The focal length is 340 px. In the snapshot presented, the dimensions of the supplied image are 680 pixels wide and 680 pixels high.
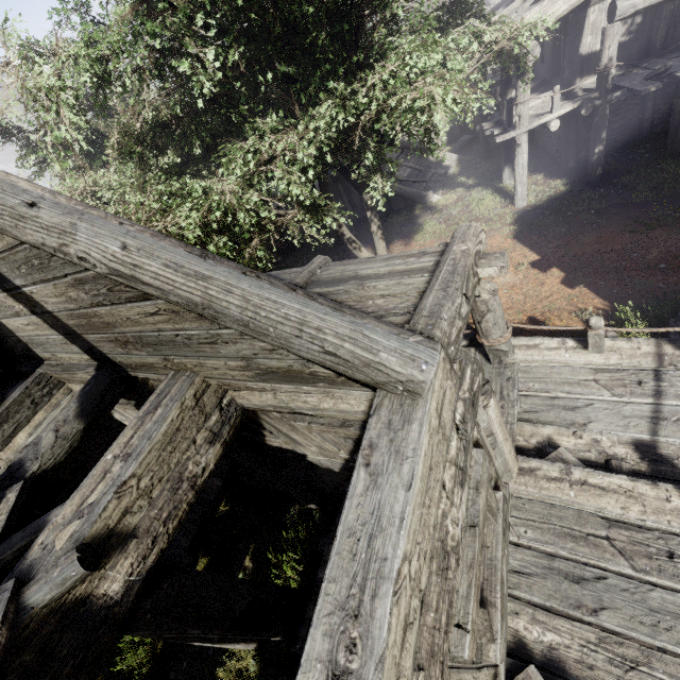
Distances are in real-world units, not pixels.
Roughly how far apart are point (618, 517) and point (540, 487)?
78 centimetres

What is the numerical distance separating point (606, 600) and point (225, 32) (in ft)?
33.5

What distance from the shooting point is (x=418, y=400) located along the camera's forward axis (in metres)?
2.18

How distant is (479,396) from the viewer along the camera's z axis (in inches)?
106

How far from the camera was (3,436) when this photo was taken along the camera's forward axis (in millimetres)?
5148

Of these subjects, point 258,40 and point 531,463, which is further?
point 258,40

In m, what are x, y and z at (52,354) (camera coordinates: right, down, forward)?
(-4.39, 0.22, 5.20)

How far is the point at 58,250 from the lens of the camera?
7.74 ft

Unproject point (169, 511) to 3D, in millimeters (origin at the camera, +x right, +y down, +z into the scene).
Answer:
(-1565, 1575, 3121)

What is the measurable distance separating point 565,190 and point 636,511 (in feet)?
42.7

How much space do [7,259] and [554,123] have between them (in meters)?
14.6

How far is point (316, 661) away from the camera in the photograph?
1562 mm

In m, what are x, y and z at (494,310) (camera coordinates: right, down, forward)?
(2.13, -0.40, 4.69)

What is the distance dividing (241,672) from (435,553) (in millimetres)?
6573

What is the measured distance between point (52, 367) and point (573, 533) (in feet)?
24.8

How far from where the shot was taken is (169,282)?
223cm

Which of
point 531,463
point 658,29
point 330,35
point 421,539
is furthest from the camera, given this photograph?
point 658,29

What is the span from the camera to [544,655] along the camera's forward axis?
3312 millimetres

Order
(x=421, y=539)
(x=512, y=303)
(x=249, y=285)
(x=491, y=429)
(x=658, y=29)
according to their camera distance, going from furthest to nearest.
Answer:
(x=658, y=29) > (x=512, y=303) > (x=491, y=429) > (x=249, y=285) > (x=421, y=539)

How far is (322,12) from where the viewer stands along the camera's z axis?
20.1 feet

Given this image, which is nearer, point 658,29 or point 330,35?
point 330,35

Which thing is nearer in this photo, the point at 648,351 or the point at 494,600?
the point at 494,600

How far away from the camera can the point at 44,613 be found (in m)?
2.42
